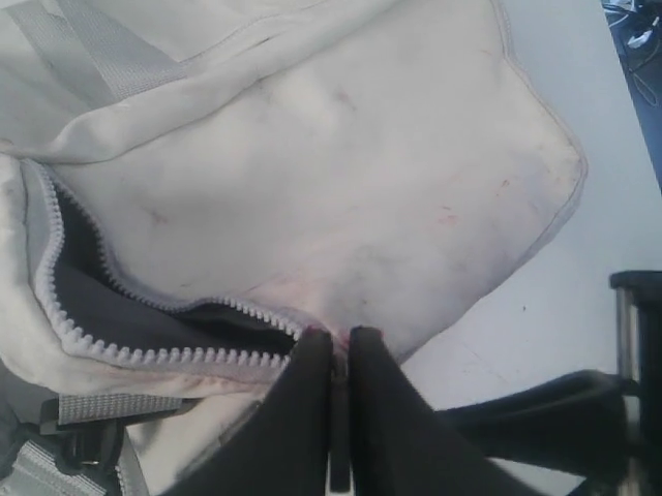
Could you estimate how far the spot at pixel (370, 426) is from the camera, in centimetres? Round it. Roughly 8 centimetres.
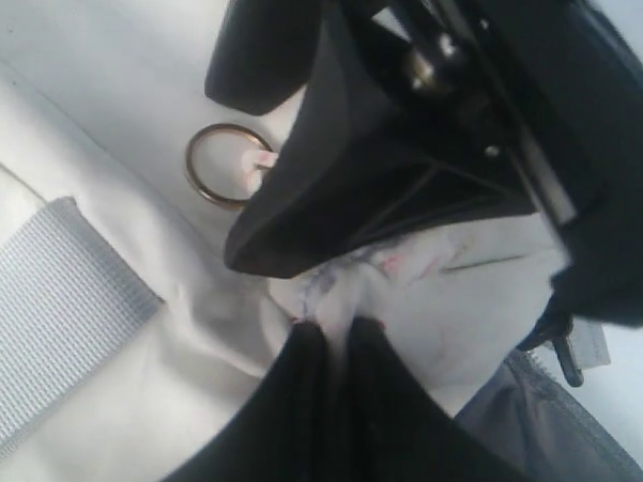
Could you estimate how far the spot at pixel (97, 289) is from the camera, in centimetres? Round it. Roughly 15 centimetres.
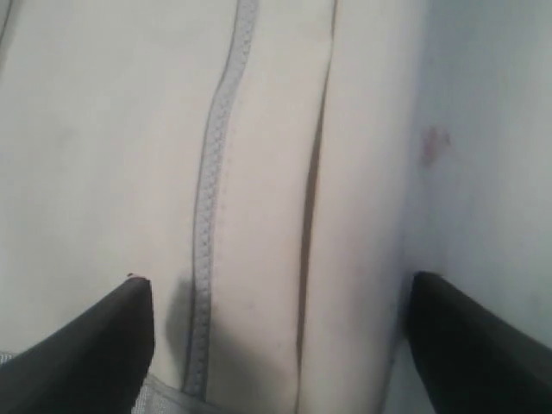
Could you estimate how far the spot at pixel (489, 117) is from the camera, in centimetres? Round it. Roughly 14 centimetres.
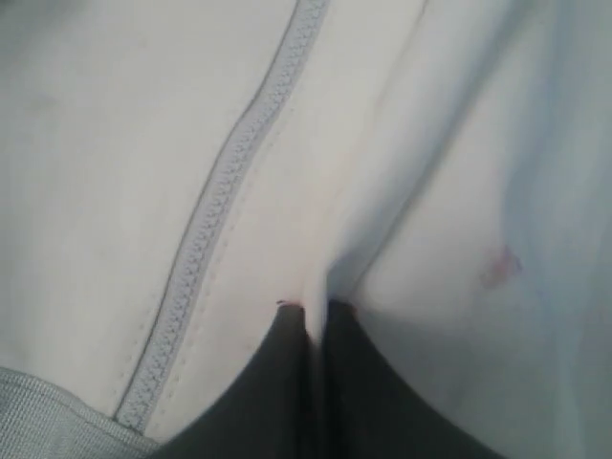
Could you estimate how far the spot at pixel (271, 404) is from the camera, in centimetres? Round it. Roughly 7 centimetres.
